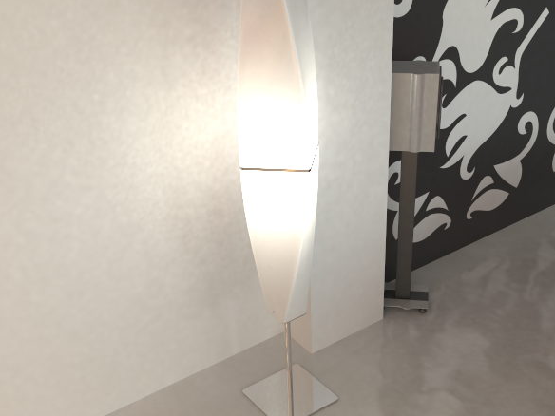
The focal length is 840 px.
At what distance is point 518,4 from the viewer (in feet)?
12.4

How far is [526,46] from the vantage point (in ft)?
12.8

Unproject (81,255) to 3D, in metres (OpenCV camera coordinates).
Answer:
(-0.68, 0.16, 2.91)

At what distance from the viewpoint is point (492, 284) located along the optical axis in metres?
3.94

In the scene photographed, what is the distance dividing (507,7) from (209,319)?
1.87m

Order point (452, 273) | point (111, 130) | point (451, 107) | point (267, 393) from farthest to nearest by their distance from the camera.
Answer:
point (452, 273) → point (451, 107) → point (267, 393) → point (111, 130)

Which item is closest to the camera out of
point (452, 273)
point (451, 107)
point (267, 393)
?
point (267, 393)

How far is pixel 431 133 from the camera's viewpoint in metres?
3.34

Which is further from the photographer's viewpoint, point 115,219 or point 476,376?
point 476,376

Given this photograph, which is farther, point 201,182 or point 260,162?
point 201,182

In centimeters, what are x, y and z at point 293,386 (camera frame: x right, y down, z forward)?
(6, 72, 335)

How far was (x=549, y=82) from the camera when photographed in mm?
4125

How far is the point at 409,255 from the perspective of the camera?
3679 mm

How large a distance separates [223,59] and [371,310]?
133 centimetres

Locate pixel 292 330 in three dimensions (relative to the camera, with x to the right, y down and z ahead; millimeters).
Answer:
(64, 527, 3611)

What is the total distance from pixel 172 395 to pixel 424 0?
1872 millimetres

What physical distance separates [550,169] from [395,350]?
4.97ft

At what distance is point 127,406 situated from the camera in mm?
3288

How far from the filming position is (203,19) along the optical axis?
2.86 metres

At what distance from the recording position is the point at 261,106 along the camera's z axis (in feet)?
8.56

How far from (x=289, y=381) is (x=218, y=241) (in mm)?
612

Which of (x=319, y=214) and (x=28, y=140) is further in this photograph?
(x=319, y=214)

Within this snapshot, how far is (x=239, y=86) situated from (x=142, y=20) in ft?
1.32
